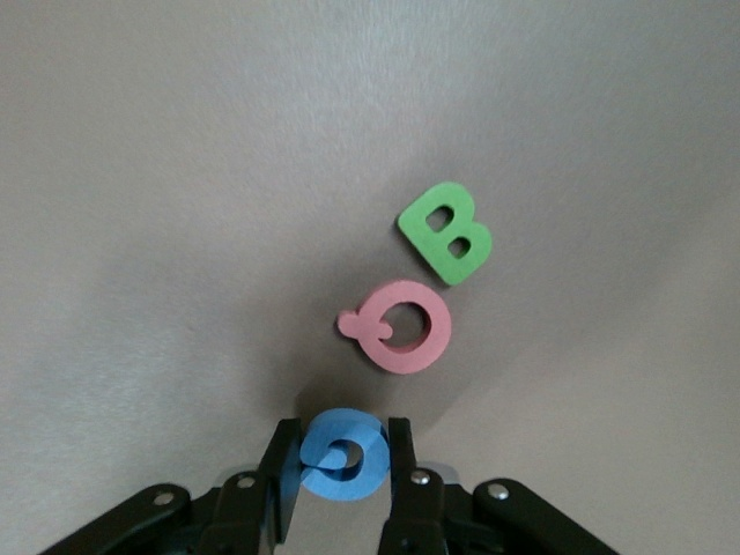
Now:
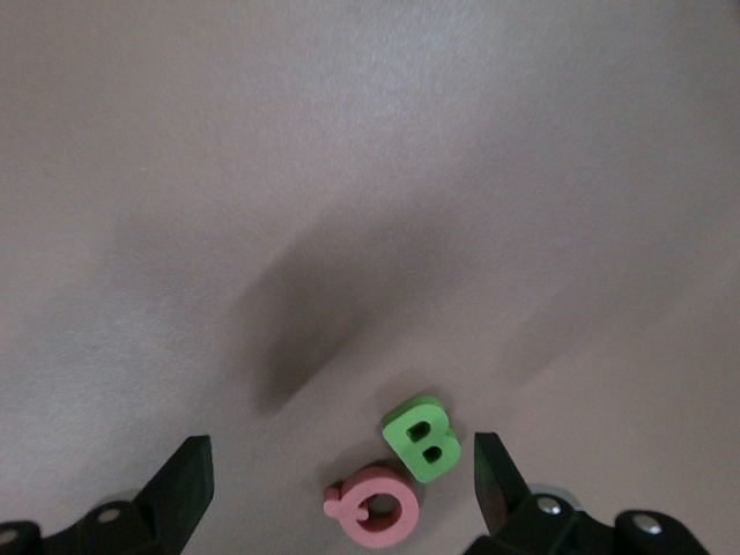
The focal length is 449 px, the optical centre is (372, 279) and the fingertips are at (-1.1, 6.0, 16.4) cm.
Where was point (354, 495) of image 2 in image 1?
[373, 306]
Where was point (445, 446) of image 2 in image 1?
[474, 236]
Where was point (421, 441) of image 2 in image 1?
[444, 230]
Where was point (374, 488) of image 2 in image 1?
[395, 296]
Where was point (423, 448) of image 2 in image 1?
[448, 239]
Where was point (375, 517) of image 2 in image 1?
[400, 341]
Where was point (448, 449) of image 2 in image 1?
[477, 239]
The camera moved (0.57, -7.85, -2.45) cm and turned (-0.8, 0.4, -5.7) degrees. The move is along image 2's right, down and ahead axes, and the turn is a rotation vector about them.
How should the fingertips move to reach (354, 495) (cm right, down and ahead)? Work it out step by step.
In image 1: (373, 306)
Lens distortion: small
With the camera's turn undone = (373, 306) rotated by (0.8, -0.4, 5.7) degrees = (367, 300)
Disparity in y = 300 - 495 = -195 px
Pixels from centre = 300 - 279 = 21 px
Depth = (focal length · move down - pixels from centre · move ahead) / disparity = (449 · (-7.85) - 21 · (-2.45)) / (-195) = (-3524.65 - (-51.45)) / (-195) = -3473.2 / (-195) = 17.8 cm
Right of the camera = (x - centre x) · depth / focal length = (354 - 372) · 17.8 / 449 = -0.7 cm
Down from the camera = (y - centre y) · depth / focal length = (495 - 279) · 17.8 / 449 = 8.6 cm
Offset = (right, down, depth) - fingertips = (-0.7, 8.6, 17.8) - (-1.1, 6.0, 16.4) = (0.4, 2.6, 1.4) cm
Between the fingers? no
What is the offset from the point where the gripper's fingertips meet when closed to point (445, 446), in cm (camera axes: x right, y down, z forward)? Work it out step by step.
In image 1: (474, 236)
Lens distortion: small
With the camera's turn undone = (474, 236) rotated by (0.8, -0.4, 5.7) degrees = (475, 240)
Disparity in y = 240 - 446 = -206 px
Pixels from centre = 240 - 279 = -39 px
Depth = (focal length · move down - pixels from centre · move ahead) / disparity = (449 · (-7.85) - (-39) · (-2.45)) / (-206) = (-3524.65 - 95.55) / (-206) = -3620.2 / (-206) = 17.6 cm
Right of the camera = (x - centre x) · depth / focal length = (445 - 372) · 17.6 / 449 = 2.9 cm
Down from the camera = (y - centre y) · depth / focal length = (446 - 279) · 17.6 / 449 = 6.5 cm
Offset = (right, down, depth) - fingertips = (2.9, 6.5, 17.6) - (-1.1, 6.0, 16.4) = (4.0, 0.5, 1.2) cm
Between the fingers? maybe
